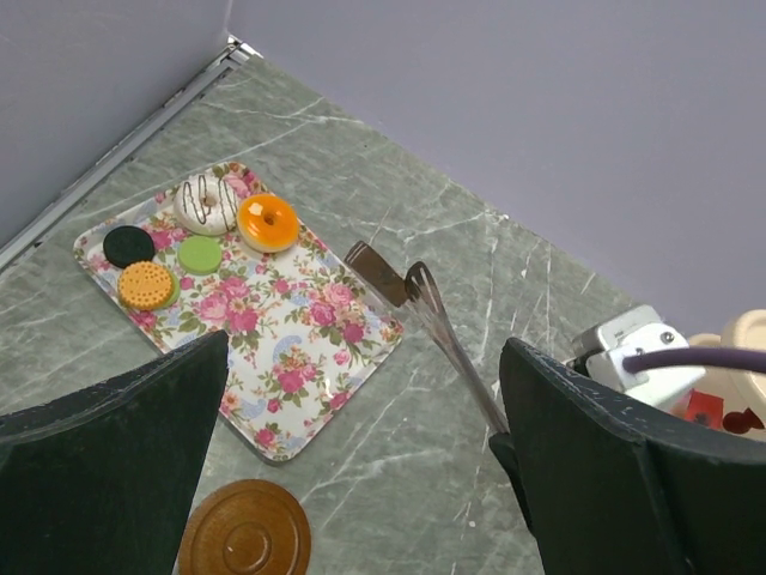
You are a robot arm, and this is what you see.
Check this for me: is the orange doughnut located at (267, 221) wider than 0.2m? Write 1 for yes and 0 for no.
0
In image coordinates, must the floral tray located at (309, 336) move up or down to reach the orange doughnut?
up
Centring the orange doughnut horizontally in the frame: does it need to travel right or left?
right
